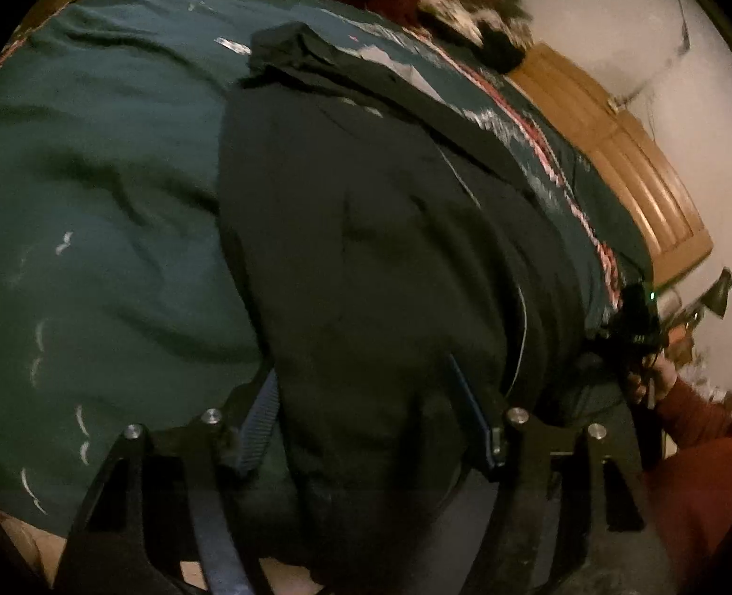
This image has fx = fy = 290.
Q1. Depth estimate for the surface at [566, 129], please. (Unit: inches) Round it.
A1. 37 inches

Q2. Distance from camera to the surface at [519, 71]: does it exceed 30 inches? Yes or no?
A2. yes

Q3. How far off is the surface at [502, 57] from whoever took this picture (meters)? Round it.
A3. 1.02 meters

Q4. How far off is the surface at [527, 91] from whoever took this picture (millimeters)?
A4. 1050 millimeters

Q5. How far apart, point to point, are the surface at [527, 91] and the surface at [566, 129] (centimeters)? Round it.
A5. 33 centimeters

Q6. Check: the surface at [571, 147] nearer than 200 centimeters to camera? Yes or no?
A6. yes

